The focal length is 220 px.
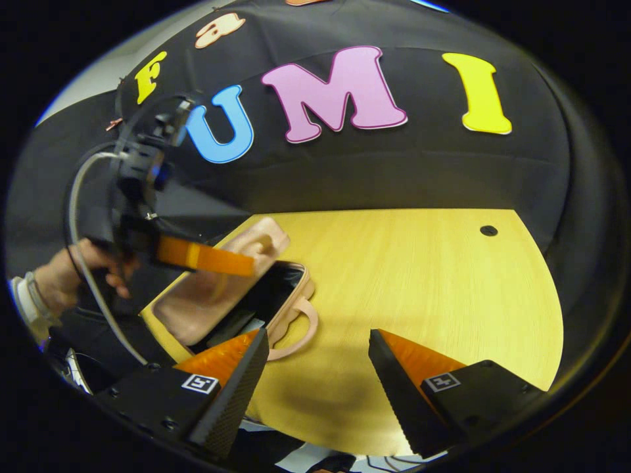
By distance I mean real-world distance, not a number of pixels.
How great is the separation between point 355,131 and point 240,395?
0.63 meters

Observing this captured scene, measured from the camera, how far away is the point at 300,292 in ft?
1.38

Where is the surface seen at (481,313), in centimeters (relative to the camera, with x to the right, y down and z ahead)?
(32.0, 16.5, 28.3)

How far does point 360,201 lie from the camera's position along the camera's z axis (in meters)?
0.71

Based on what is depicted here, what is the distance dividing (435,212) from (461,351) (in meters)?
0.52

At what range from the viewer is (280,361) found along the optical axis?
0.33 metres

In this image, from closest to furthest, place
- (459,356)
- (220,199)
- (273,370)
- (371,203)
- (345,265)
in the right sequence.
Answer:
1. (459,356)
2. (273,370)
3. (345,265)
4. (371,203)
5. (220,199)

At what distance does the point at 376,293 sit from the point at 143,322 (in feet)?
2.63

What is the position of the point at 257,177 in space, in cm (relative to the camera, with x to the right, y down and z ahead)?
(-21.7, -25.4, 74.7)

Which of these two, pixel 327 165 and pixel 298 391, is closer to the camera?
pixel 298 391

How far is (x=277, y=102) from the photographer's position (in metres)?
0.50

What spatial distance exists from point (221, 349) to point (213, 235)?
1.00 metres

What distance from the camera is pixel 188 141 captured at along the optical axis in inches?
25.58

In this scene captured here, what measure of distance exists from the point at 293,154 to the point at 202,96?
43.9 cm

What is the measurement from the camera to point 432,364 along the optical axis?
8.1cm

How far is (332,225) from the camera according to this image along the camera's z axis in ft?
2.39

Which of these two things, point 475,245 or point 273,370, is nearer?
point 273,370

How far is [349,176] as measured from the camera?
2.104 feet

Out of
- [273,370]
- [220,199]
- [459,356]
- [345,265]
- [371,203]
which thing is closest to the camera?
[459,356]

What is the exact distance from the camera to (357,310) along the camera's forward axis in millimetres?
402

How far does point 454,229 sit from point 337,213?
0.43 meters

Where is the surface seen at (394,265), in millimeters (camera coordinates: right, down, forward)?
(193, 79, 487)

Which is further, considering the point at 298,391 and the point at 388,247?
the point at 388,247
